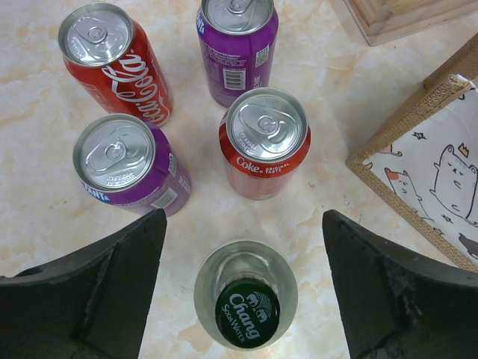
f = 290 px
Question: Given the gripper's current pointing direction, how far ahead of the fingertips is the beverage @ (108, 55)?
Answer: 116 millimeters

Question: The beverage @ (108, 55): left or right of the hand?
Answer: left

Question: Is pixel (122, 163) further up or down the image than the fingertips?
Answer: up

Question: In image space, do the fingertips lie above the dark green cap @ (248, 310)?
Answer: yes

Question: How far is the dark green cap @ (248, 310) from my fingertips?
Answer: 48 millimeters

